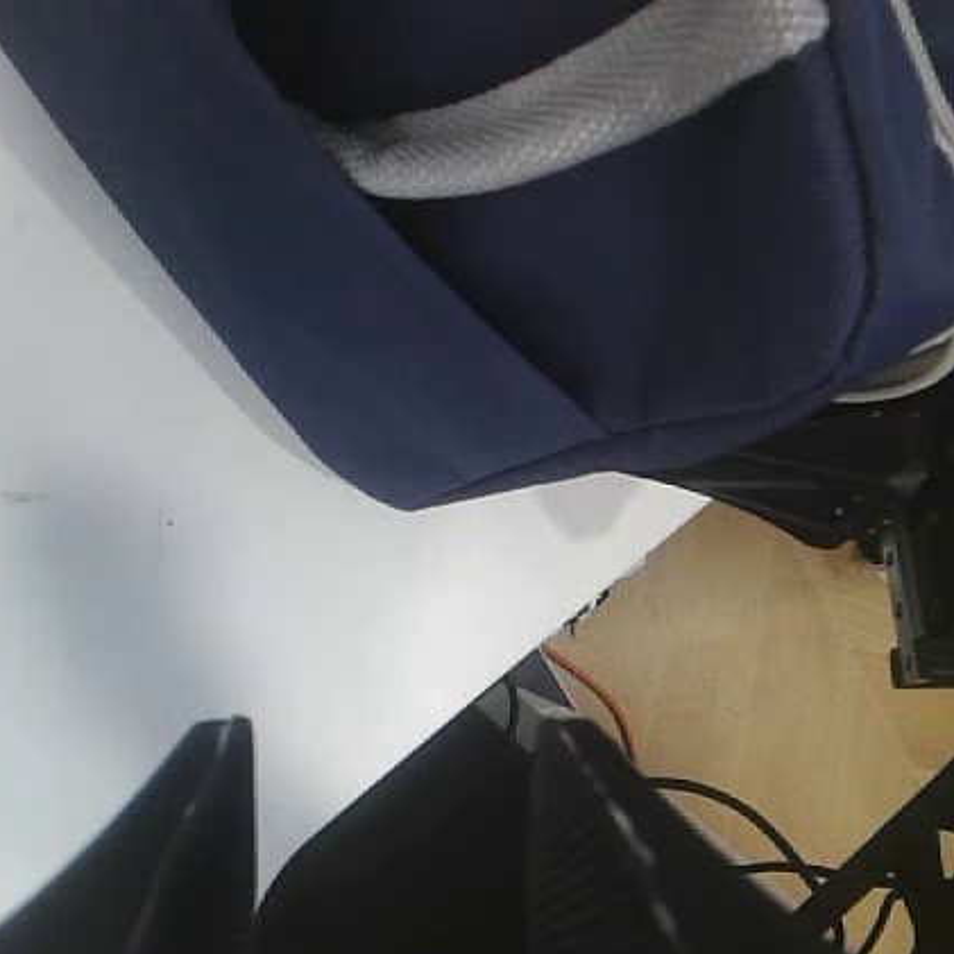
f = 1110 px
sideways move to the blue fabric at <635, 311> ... Right: 1.7 in.
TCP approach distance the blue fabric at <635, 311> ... 4.1 in.
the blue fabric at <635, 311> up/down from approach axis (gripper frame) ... Up: 1.4 in.
